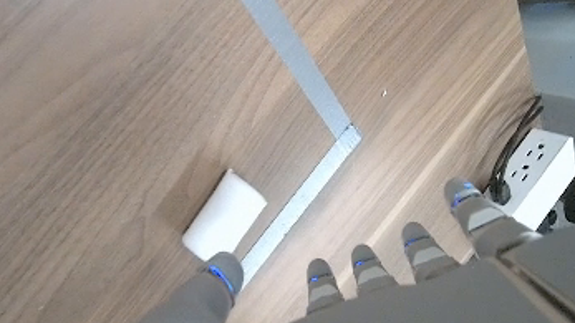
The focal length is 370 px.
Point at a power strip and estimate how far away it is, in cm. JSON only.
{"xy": [537, 171], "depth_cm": 40.0}
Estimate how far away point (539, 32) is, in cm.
121.7
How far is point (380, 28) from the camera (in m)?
0.279
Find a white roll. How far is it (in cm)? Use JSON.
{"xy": [222, 216], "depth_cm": 23.9}
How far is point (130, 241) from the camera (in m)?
0.233
